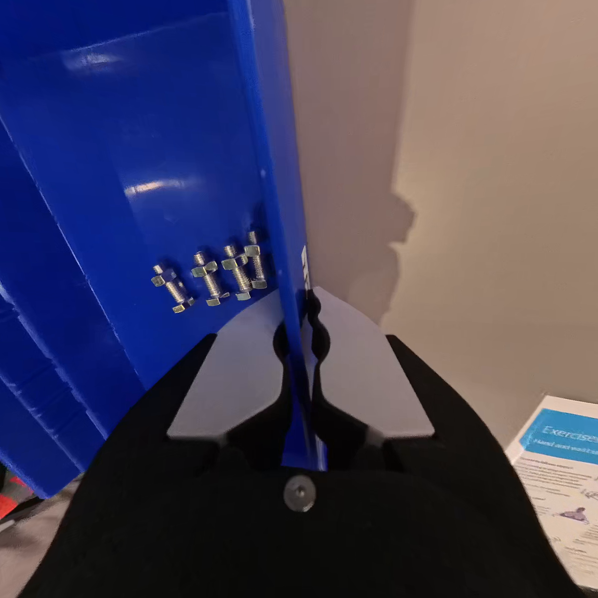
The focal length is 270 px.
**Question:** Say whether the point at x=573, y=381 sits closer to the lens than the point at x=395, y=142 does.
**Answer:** no

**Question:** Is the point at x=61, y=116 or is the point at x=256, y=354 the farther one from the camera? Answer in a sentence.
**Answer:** Between the point at x=61, y=116 and the point at x=256, y=354, the greater distance from the camera belongs to the point at x=61, y=116.

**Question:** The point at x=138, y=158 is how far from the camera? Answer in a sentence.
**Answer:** In camera coordinates, the point at x=138, y=158 has a depth of 17.0 centimeters.

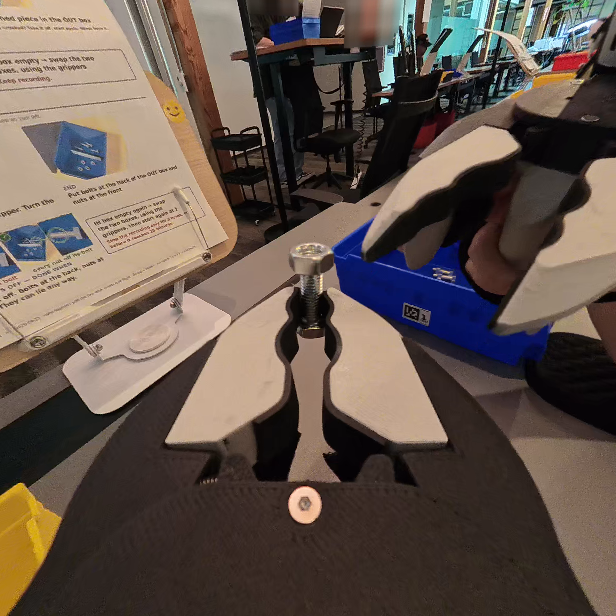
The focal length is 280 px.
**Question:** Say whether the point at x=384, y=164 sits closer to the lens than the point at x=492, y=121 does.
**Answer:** no

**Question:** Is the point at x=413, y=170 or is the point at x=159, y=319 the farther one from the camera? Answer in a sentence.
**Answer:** Between the point at x=413, y=170 and the point at x=159, y=319, the greater distance from the camera belongs to the point at x=159, y=319.

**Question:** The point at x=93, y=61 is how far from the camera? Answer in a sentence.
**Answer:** In camera coordinates, the point at x=93, y=61 has a depth of 30.2 centimeters.

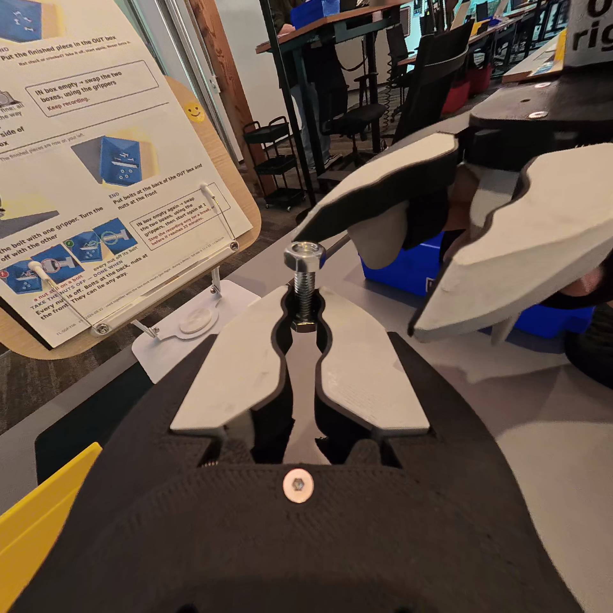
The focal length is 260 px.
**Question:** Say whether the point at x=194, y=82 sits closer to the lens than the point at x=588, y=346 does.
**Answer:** no

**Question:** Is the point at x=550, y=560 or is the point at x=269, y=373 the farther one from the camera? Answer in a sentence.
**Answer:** Between the point at x=550, y=560 and the point at x=269, y=373, the greater distance from the camera belongs to the point at x=269, y=373.

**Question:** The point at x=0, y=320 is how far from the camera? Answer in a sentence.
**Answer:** In camera coordinates, the point at x=0, y=320 has a depth of 26.6 centimeters.

